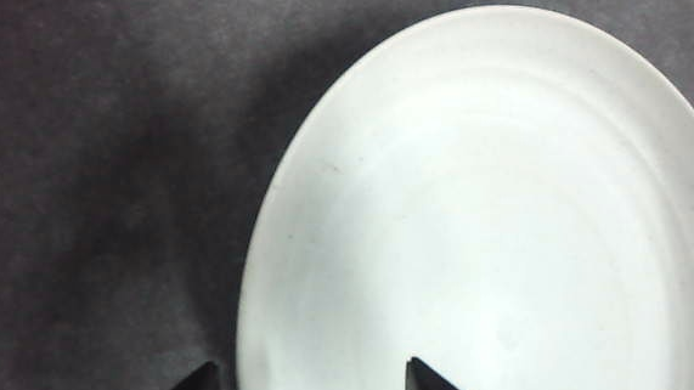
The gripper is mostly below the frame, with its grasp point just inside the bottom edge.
**the white plate located at column 489, row 266 less than 5.4 inches from the end effector fingertips**
yes

